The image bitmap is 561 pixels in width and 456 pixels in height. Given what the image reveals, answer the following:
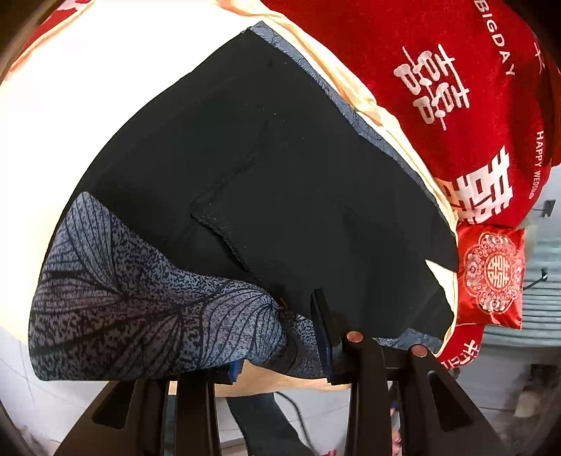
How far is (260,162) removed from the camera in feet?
0.56

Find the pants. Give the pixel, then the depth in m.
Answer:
[263, 175], 0.175 m

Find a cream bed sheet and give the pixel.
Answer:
(88, 88)

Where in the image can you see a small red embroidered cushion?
(491, 277)

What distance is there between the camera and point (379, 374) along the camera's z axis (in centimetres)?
5.7

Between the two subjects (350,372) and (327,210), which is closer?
(350,372)

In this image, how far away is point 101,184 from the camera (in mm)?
106

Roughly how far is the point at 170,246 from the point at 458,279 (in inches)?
32.08

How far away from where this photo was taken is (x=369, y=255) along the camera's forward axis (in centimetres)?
25.1

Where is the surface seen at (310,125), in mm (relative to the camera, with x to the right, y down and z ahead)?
(32, -126, 216)

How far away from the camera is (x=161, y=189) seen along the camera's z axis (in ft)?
0.44

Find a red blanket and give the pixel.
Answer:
(456, 88)

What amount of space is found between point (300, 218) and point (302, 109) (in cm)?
12.6

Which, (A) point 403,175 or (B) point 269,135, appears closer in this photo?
(B) point 269,135

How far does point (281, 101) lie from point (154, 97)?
0.416ft

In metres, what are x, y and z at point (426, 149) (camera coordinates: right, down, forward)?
(0.341, -0.212, 0.397)

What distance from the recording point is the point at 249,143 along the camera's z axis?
166 millimetres

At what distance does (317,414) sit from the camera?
84.8cm

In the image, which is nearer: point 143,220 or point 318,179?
point 143,220

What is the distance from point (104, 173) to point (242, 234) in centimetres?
11.7

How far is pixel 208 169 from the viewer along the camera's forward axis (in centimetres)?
15.1
